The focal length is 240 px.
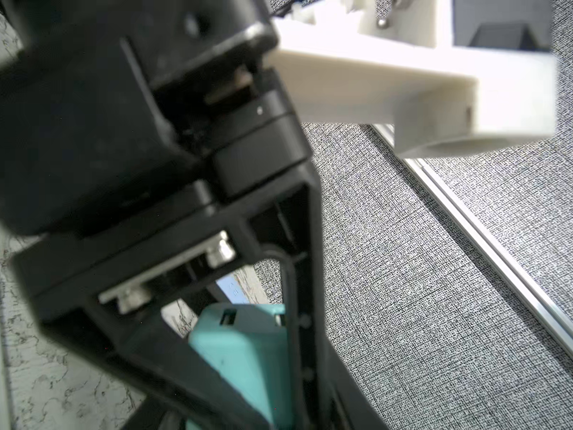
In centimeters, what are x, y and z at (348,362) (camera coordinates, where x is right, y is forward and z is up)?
(14.1, 60.2, -32.4)

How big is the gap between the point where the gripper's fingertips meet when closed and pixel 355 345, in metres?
0.589

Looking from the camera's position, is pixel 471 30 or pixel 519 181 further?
pixel 519 181

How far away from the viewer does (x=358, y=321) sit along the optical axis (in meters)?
0.612

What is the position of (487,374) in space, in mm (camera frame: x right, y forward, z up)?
(388, 534, -291)

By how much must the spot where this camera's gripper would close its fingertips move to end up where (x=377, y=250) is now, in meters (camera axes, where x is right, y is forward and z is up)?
(0.231, 0.530, -0.034)

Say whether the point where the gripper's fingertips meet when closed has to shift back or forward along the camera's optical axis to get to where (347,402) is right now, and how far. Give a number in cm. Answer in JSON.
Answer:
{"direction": "back", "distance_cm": 2.7}

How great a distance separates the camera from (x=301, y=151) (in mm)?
47

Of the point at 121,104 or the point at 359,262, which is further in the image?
the point at 359,262

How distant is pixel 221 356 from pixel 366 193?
62.7cm

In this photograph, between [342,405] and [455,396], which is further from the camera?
[455,396]

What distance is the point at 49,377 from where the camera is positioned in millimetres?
171

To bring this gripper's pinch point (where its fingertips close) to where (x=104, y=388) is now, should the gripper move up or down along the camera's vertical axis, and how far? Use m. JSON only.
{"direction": "down", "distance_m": 0.099}

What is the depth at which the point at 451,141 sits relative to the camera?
76 millimetres

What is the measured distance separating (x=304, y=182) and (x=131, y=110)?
0.032 meters

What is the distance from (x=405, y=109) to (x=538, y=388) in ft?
2.231

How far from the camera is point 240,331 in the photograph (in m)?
0.077

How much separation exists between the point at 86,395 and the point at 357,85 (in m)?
0.283

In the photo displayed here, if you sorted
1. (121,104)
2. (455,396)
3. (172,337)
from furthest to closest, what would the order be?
(455,396) > (172,337) > (121,104)

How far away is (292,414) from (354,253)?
592 mm

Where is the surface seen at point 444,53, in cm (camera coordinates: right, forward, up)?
(4.2, 6.9, 4.1)

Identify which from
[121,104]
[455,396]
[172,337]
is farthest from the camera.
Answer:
[455,396]

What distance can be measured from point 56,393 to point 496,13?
31.2 centimetres

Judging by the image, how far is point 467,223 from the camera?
0.556 meters

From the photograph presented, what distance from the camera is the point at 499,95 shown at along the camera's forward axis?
0.232 feet

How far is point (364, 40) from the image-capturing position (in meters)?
0.065

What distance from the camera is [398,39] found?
3.15 inches
